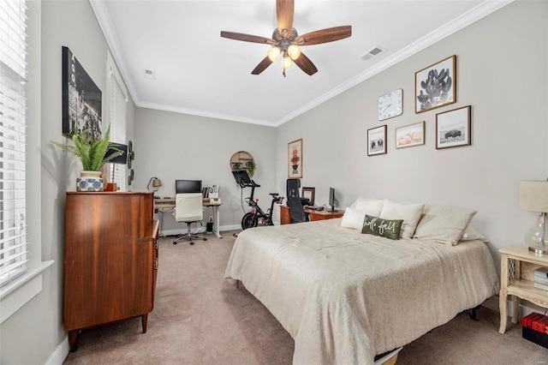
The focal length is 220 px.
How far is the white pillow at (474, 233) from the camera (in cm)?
212.9
